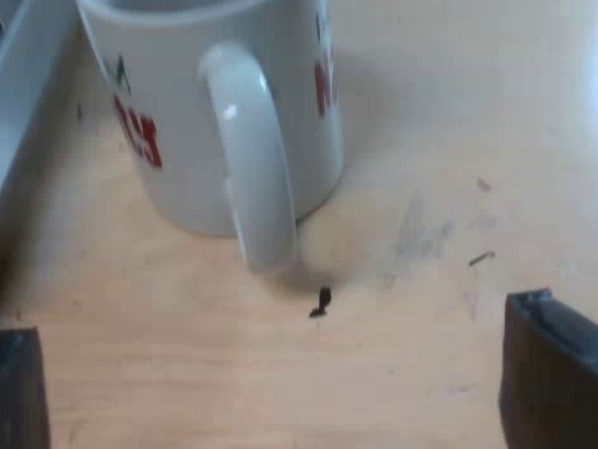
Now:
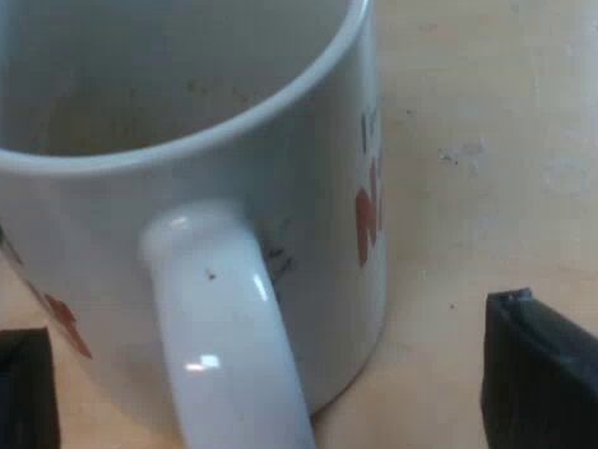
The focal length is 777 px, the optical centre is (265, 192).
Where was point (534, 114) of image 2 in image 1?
[451, 67]
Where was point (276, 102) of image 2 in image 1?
out of view
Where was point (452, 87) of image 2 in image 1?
[398, 53]
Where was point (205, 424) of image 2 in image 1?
[230, 130]
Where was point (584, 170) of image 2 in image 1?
[479, 97]
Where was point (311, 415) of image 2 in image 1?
[293, 224]
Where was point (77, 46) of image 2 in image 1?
out of view
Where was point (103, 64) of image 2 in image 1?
[171, 9]
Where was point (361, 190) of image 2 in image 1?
[318, 64]
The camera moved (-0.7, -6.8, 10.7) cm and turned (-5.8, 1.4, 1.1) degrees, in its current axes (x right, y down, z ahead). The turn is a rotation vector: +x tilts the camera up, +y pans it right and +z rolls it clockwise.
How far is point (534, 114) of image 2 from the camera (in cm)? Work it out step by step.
Match in image 1: (451, 67)
Lens distortion: small
Without the rotation = (451, 67) rotated by (5.8, -1.4, -1.1) degrees = (432, -18)
Disparity in y = -18 − 114 = -132 px
Pixels from centre = -18 − 192 = -210 px
Depth = (focal length × move down − pixels from centre × move ahead) ÷ disparity = (777 × (-6.8) − (-210) × 10.7) ÷ (-132) = (-5283.6 − (-2247)) ÷ (-132) = -3036.6 ÷ (-132) = 23.0 cm
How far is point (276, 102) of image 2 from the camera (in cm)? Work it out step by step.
Match in image 1: out of view, so can't triangulate
Estimated depth ≈ 11.5 cm
